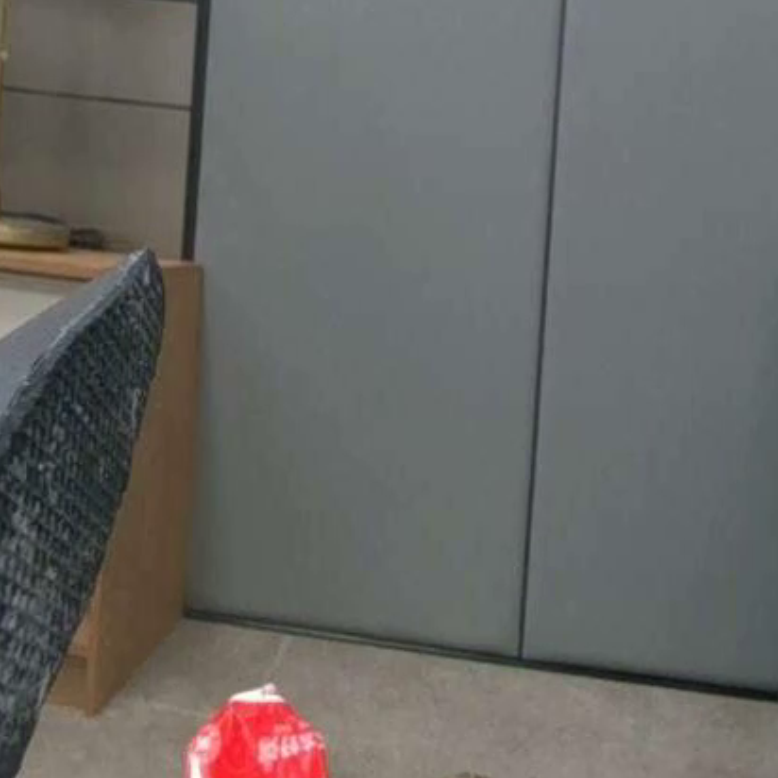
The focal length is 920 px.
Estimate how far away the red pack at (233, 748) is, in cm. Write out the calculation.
True size: about 14.8 cm
Edge pixels: (186, 755), (321, 738)
Size in pixels = sqrt((321 - 186)^2 + (755 - 738)^2) = 136 px
Distance from the camera = focal length * true size / size in pixels = 920 * 14.8 / 136 = 100.1 cm
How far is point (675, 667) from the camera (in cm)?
137.6
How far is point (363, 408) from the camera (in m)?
1.395
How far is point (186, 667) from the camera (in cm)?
125.7
